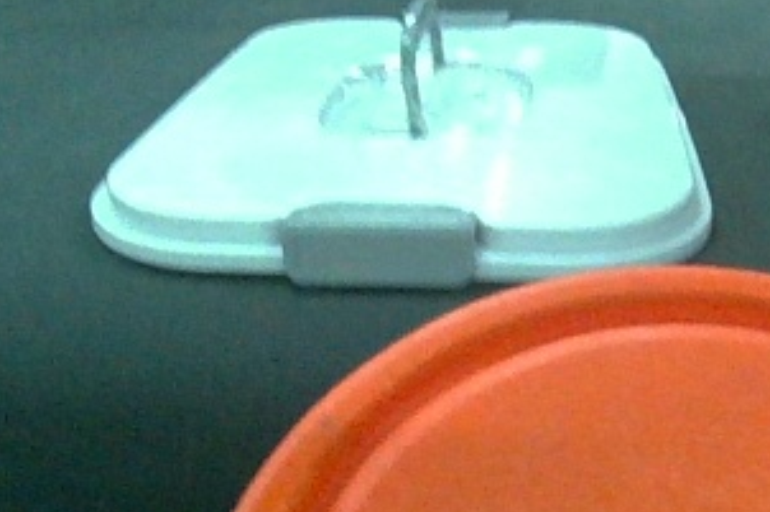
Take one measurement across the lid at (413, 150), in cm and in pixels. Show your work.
Real size ≈ 23.8 cm
Edges: (119, 156), (693, 145)
Size in pixels = √((693 − 119)² + (156 − 145)²) = 574 px
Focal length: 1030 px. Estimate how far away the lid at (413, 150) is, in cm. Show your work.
Depth = focal length × real size ÷ size in pixels = 1030 × 23.8 ÷ 574 = 42.7 cm
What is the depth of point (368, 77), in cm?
53.5
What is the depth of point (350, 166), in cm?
41.6
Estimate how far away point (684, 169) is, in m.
0.411
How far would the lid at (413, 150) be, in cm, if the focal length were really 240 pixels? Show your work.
Depth = focal length × real size ÷ size in pixels = 240 × 23.8 ÷ 574 = 10.0 cm
